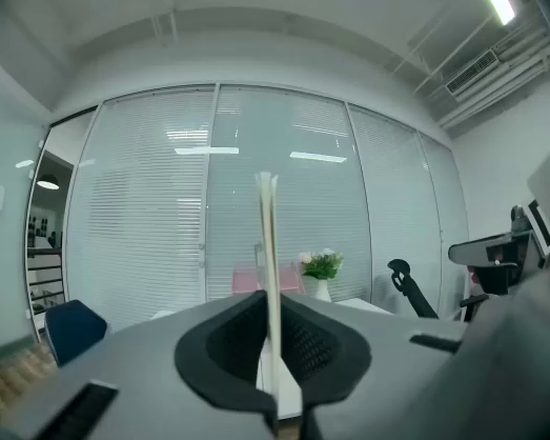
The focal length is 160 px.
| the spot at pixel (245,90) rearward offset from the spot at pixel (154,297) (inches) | 11.9 |
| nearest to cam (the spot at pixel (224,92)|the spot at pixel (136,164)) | spot at pixel (136,164) |
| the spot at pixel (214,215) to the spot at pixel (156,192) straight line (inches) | 15.6 |
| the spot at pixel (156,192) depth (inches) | 31.5 |
